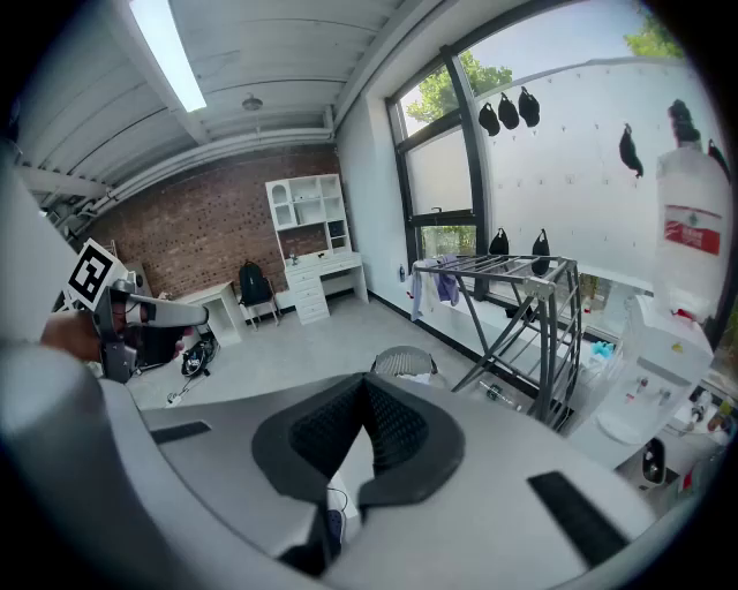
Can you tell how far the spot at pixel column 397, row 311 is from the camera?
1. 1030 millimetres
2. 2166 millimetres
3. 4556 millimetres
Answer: 2. 2166 millimetres
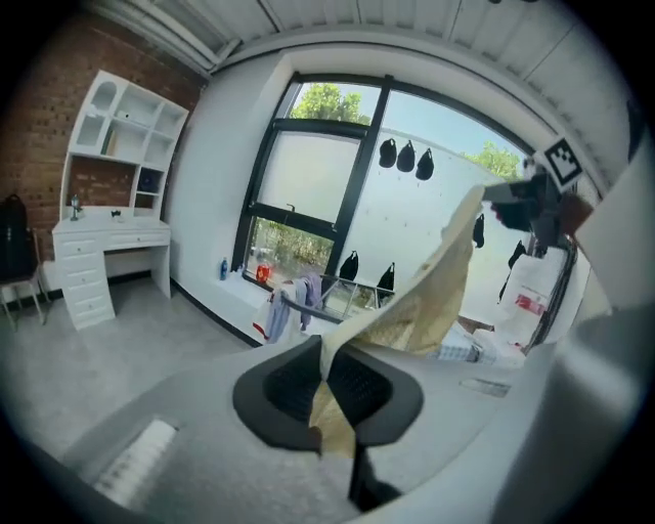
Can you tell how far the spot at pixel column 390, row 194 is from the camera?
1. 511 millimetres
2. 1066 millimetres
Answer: 2. 1066 millimetres
